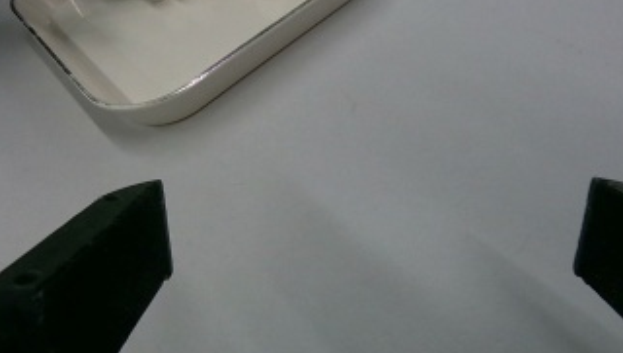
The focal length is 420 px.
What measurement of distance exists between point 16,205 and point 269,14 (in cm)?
13.2

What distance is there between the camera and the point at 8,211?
165 mm

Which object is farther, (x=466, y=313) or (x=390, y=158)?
(x=390, y=158)

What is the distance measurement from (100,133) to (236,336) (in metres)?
0.109

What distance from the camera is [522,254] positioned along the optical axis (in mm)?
119

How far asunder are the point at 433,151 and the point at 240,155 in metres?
0.070

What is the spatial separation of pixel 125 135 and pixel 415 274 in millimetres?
127

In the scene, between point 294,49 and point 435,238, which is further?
point 294,49

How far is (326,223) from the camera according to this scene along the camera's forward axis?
137 mm

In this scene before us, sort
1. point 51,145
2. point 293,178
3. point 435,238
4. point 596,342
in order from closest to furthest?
point 596,342, point 435,238, point 293,178, point 51,145

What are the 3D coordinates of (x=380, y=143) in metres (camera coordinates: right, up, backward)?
(0.025, 0.012, -0.151)

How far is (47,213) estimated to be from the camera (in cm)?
16.0

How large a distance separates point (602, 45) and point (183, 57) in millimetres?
176

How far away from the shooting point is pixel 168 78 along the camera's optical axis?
0.188 m

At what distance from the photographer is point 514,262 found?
11.9cm

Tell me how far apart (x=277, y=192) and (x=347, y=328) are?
2.04 inches

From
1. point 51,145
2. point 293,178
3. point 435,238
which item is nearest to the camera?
point 435,238

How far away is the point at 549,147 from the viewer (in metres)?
0.137

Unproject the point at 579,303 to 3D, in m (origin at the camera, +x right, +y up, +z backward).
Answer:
(0.071, -0.034, -0.109)

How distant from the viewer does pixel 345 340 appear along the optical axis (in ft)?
0.381

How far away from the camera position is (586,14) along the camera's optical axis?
16.8 centimetres

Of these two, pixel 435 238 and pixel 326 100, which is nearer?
pixel 435 238

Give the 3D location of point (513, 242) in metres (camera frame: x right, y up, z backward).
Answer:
(0.059, -0.019, -0.122)
